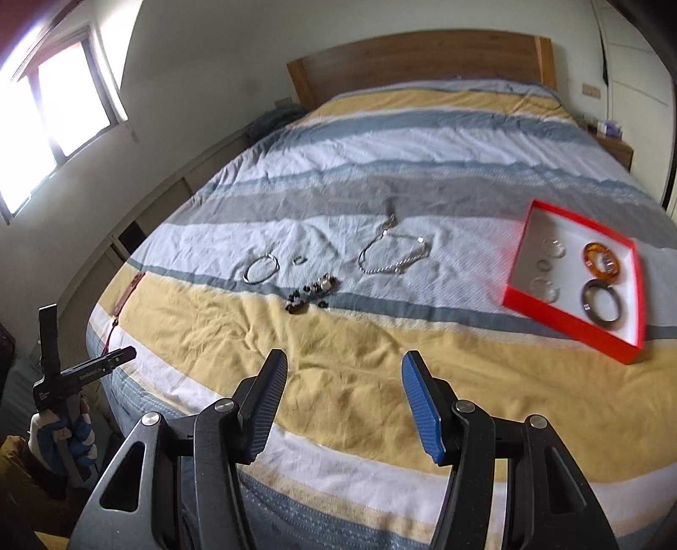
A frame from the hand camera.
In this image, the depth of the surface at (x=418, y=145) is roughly 653 mm.
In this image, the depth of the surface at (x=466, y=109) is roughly 909 mm.
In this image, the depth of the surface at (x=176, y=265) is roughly 551 mm.
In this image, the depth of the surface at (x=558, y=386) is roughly 186 mm.
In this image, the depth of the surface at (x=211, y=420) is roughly 63 mm.
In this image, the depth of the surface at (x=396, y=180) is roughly 523 mm.
